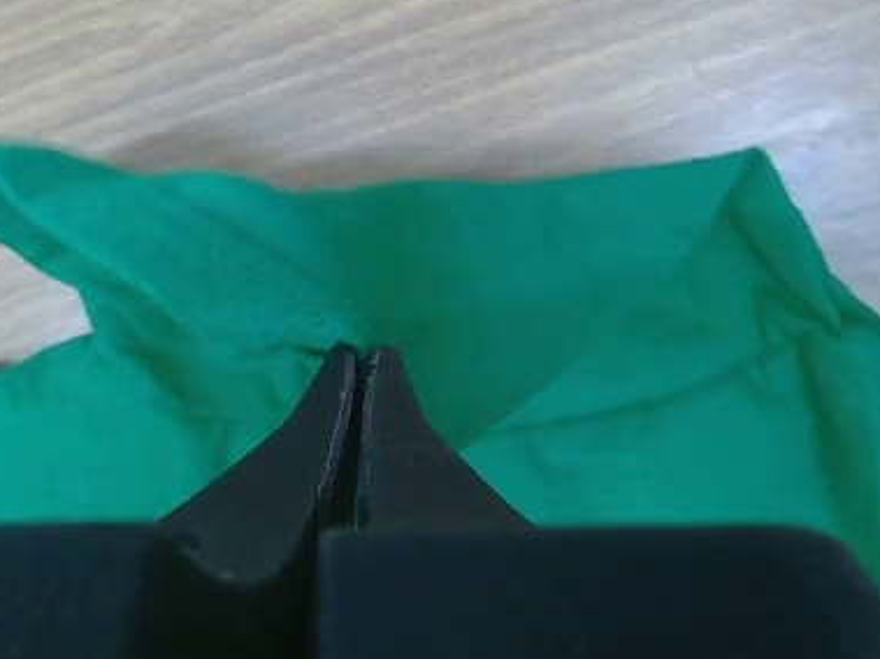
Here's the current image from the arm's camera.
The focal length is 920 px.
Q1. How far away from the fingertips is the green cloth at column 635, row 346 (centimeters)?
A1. About 10.3 centimeters

